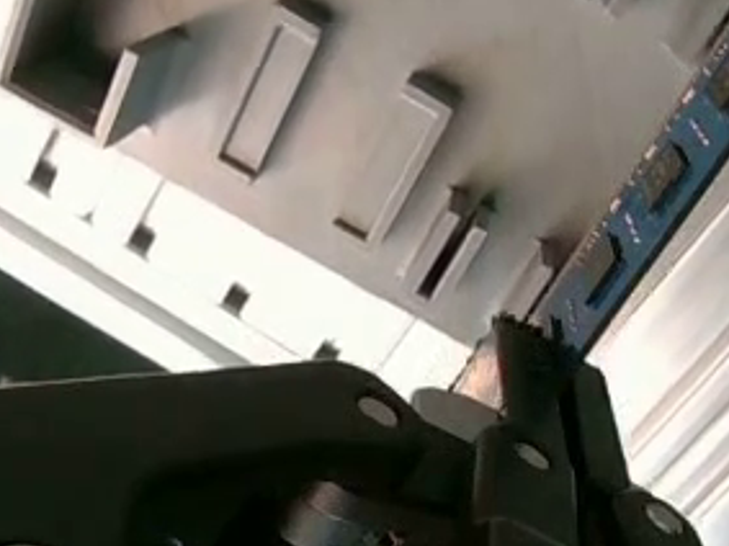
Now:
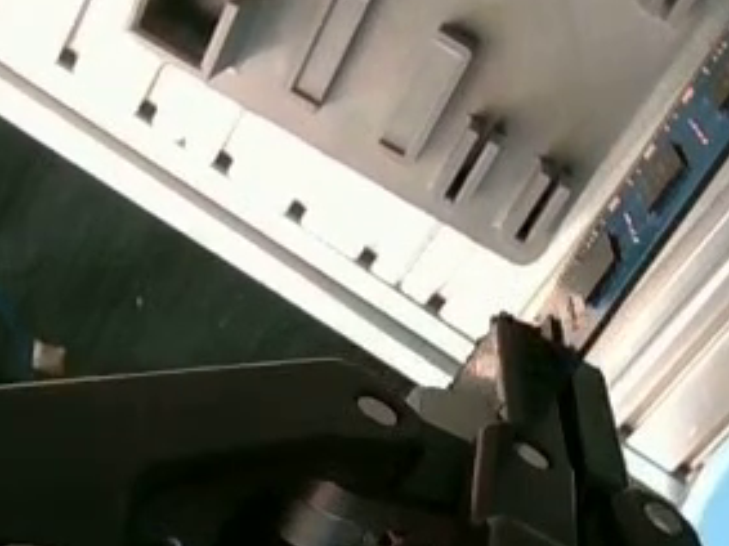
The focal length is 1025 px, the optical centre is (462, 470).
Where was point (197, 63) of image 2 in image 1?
[88, 126]
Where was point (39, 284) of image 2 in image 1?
[3, 317]
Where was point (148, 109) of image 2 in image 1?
[45, 175]
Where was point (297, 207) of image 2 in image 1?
[237, 293]
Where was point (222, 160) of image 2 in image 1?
[141, 238]
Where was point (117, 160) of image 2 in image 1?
[9, 240]
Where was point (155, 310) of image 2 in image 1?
hidden
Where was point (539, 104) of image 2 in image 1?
[538, 174]
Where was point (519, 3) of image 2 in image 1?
[512, 46]
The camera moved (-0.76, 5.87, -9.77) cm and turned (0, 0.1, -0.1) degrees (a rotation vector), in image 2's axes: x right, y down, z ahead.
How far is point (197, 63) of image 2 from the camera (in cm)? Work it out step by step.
Match in image 1: (88, 126)
Lens distortion: small
With the camera's turn undone = (88, 126) rotated by (0, -0.1, 0.1) degrees = (87, 125)
Disparity in x = 87 − 197 = -110 px
Pixels from centre = 87 − 462 = -375 px
Depth = (focal length × move right − pixels from centre × move ahead) / disparity = (1025 × (-0.76) − (-375) × (-9.77)) / (-110) = (-779 − 3663.75) / (-110) = -4442.75 / (-110) = 40.4 cm
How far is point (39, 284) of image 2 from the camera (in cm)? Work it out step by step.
Match in image 1: (3, 317)
Lens distortion: small
With the camera's turn undone = (3, 317) rotated by (0, -0.1, 0.1) degrees = (1, 316)
Disparity in x = 1 − 39 = -38 px
Pixels from centre = 1 − 462 = -461 px
Depth = (focal length × move right − pixels from centre × move ahead) / disparity = (1025 × (-0.76) − (-461) × (-9.77)) / (-38) = (-779 − 4503.97) / (-38) = -5282.97 / (-38) = 139.0 cm
